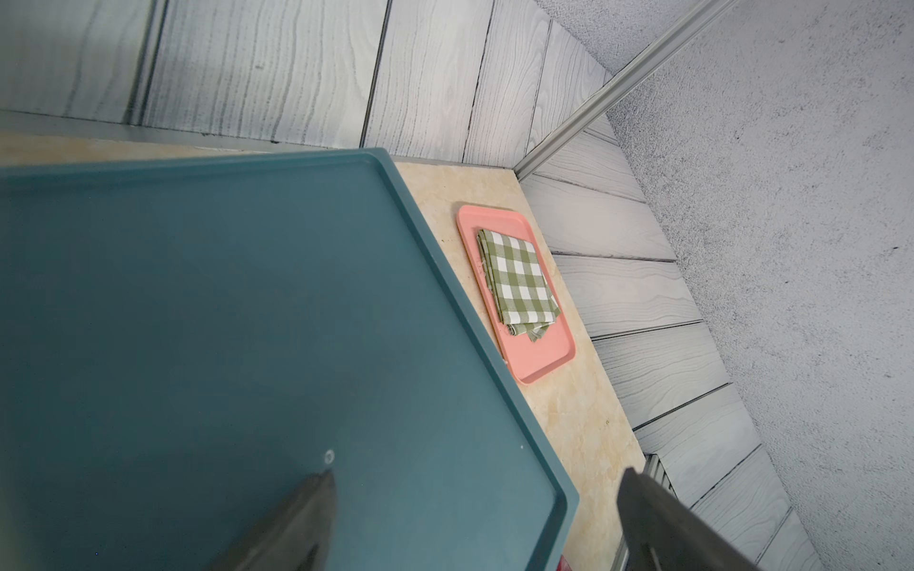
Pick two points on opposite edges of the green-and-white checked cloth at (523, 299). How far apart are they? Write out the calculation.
Actual span ≈ 19.5 cm
Edges: (496, 232), (539, 337)
Span in pixels = √((539 − 496)² + (337 − 232)²) = 113 px
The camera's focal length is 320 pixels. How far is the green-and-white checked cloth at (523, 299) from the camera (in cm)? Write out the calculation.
Distance from the camera = focal length × actual span / span in pixels = 320 × 19.5 / 113 = 55.2 cm
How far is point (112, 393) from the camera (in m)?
0.077
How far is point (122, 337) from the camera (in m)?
0.082
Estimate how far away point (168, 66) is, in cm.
26.3
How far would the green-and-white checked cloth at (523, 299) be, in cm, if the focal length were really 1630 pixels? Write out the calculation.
Distance from the camera = focal length × actual span / span in pixels = 1630 × 19.5 / 113 = 281.3 cm
